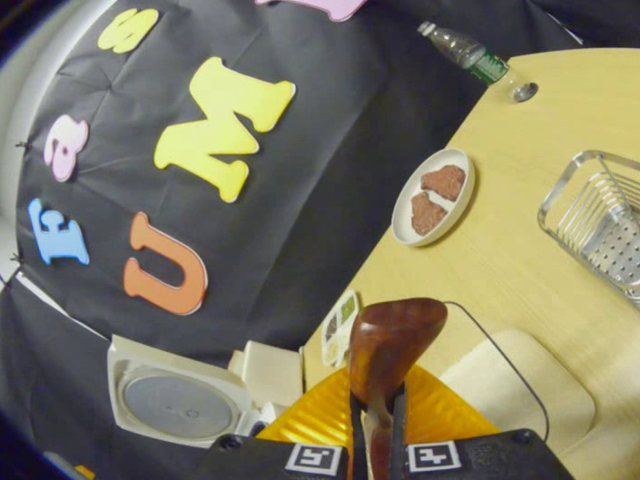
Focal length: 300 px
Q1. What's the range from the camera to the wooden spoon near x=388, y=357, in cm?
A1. I'd estimate 7.8 cm.

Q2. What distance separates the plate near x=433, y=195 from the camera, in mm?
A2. Maybe 510 mm.

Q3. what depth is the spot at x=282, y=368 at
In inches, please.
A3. Maybe 25.8 in.

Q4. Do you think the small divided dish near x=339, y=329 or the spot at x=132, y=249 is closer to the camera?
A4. The closer one is the small divided dish near x=339, y=329.

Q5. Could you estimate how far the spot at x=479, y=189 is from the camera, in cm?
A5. 39.8 cm from the camera.

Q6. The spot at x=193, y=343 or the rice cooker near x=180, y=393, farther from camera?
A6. The spot at x=193, y=343 is further.

